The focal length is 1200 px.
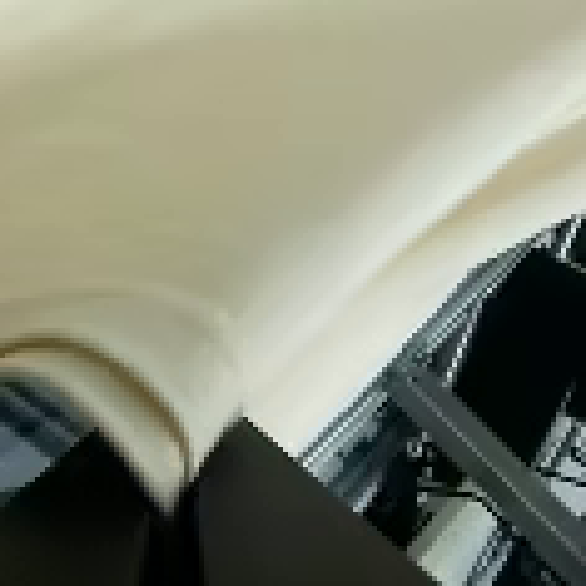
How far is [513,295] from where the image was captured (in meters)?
0.81

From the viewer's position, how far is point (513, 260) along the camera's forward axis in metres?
0.81

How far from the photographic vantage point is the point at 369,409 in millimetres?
706

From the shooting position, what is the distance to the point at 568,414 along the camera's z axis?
2.666 ft
